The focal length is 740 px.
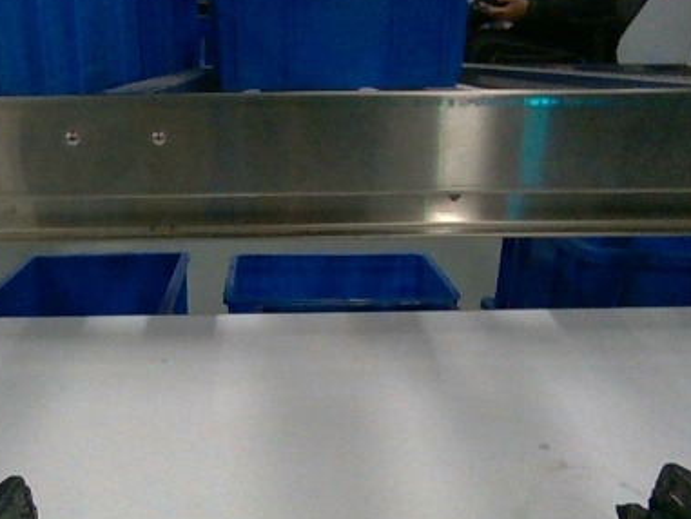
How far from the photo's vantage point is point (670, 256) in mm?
880

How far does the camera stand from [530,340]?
571mm

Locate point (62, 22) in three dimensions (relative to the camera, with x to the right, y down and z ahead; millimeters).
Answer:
(-212, -177, 557)

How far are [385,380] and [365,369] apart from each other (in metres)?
0.019

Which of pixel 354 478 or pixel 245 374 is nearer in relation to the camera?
pixel 354 478

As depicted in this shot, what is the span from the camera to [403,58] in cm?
98.5

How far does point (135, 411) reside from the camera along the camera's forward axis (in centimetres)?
46.5

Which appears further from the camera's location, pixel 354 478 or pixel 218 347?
pixel 218 347

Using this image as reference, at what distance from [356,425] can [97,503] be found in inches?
6.51

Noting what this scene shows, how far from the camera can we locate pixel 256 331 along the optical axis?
0.566m

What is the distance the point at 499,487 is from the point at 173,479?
18.6 centimetres

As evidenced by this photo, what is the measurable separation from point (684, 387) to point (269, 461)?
29.4 centimetres

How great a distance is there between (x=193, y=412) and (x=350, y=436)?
0.104 metres

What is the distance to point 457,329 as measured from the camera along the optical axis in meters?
0.583

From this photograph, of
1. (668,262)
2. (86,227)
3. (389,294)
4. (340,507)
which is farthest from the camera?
(389,294)

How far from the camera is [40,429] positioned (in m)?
0.442

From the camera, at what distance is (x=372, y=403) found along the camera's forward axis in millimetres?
485

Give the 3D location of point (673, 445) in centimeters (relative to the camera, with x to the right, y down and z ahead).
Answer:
(20.0, 11.5, 45.9)

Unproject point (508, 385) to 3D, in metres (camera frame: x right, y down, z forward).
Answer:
(0.112, 0.088, 0.513)

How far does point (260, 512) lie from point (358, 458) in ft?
0.241

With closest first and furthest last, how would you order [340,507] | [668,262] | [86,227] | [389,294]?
1. [340,507]
2. [86,227]
3. [668,262]
4. [389,294]

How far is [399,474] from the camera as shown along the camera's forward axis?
0.420 metres

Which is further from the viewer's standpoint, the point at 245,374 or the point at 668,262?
the point at 668,262
